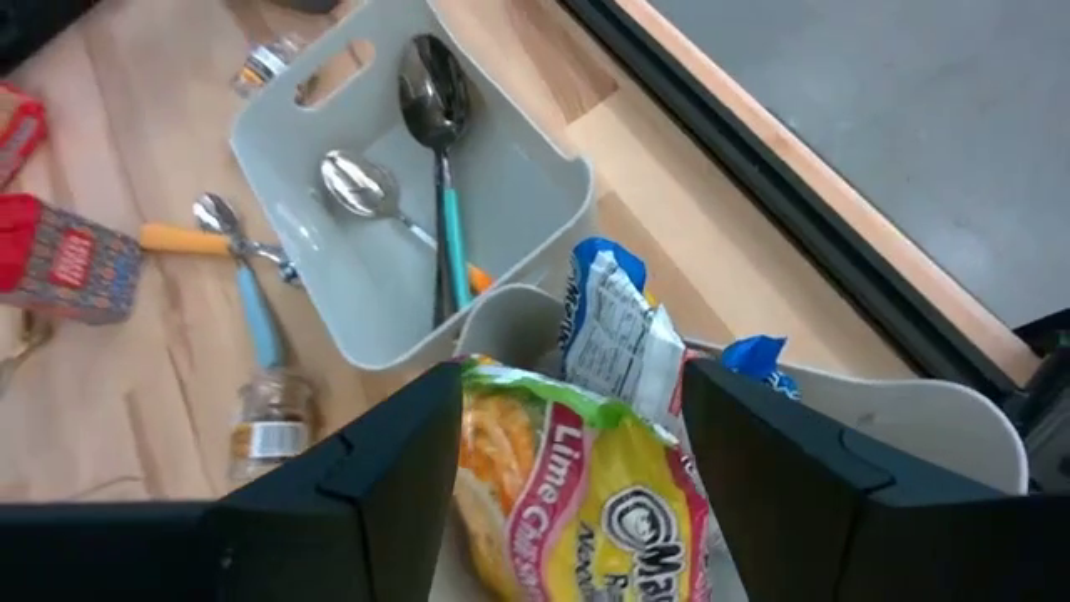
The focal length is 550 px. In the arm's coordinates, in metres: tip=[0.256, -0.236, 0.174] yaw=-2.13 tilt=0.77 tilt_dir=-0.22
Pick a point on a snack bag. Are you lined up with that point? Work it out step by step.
Snack bag: at (585, 509)
Going straight down, the gripper lands at: (630, 427)
Gap right in the image ≈ -0.017 m
Gap up in the image ≈ -0.024 m
Image right, in the arm's axes = (cos(yaw), sin(yaw)) = (cos(-2.13), sin(-2.13)) = (-0.531, -0.848)
Image up, in the arm's axes = (-sin(yaw), cos(yaw)) = (0.848, -0.531)
Move = gap right × image right + gap up × image up = -0.017 × (-0.531, -0.848) + (-0.024) × (0.848, -0.531) = (-0.011, 0.027) m
Target = tip + move = (0.256, -0.236) + (-0.011, 0.027) = (0.245, -0.209) m
Distance to move = √((-0.011)² + 0.027²) = 0.029 m
Lined up (within 0.02 m)? 0.029 ≥ 0.02, so no
